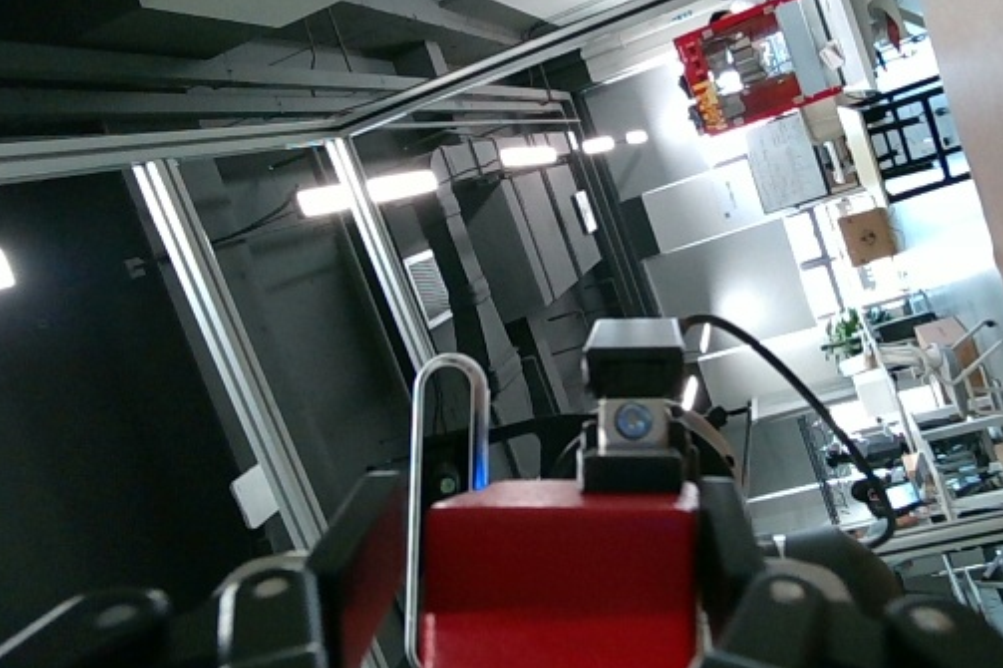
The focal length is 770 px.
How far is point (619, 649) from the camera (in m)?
0.140
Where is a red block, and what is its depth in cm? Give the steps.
Pixel: (563, 589)
Edges: (425, 595), (694, 595)
Size in the image = 694 - 425 = 269 px
Real size ~ 5.0 cm
Depth = focal length * real size / size in the image = 770 * 5.0 / 269 = 14.3 cm
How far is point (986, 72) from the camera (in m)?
1.129
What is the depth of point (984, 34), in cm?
108.5
